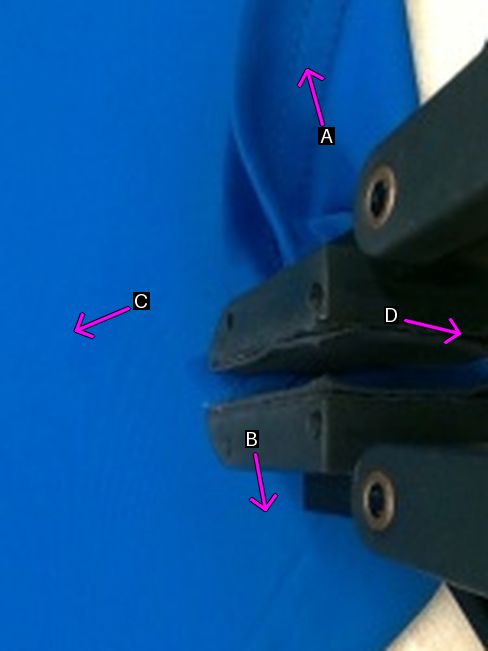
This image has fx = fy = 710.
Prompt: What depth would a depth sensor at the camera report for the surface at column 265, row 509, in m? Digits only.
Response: 0.113

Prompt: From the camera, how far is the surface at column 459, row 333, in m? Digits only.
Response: 0.082

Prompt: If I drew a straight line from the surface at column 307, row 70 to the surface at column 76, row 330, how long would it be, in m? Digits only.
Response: 0.075

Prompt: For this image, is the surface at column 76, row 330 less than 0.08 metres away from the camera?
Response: No

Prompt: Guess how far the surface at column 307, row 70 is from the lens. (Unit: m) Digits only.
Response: 0.130

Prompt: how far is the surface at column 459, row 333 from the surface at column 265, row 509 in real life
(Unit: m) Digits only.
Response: 0.048

